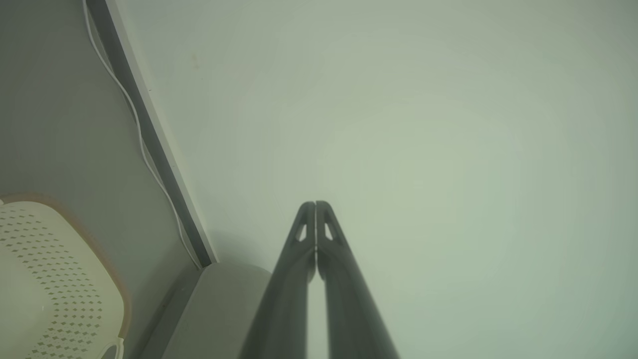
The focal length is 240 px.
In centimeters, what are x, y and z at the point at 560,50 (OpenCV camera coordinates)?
(53.6, -31.3, 51.1)

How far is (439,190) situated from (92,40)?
37.66 inches

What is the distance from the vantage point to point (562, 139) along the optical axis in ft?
2.019

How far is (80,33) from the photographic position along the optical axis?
0.489 m

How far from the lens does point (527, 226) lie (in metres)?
0.757

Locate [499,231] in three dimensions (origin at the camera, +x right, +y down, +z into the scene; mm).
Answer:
(582, 136, 778)

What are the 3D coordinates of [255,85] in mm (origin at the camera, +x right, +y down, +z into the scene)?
(-160, -258, 595)

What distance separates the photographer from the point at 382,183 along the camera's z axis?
71.8 centimetres

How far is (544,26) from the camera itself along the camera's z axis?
1.611 feet

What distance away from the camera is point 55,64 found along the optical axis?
438 millimetres

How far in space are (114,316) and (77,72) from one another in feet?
1.646

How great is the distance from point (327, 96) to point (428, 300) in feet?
2.904

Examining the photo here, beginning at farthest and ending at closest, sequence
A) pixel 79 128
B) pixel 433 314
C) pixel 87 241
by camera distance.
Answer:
pixel 433 314 > pixel 79 128 > pixel 87 241

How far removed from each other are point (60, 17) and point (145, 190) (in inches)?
16.54

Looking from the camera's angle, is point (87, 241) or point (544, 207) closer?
point (87, 241)

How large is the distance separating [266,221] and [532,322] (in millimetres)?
1211

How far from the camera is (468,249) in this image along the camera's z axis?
827 millimetres

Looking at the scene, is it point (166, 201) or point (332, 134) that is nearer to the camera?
point (332, 134)

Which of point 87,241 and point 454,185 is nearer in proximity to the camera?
point 87,241

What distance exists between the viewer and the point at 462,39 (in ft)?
1.699

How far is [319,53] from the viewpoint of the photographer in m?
0.551

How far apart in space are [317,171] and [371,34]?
360 mm

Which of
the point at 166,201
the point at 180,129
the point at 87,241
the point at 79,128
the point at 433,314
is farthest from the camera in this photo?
the point at 433,314
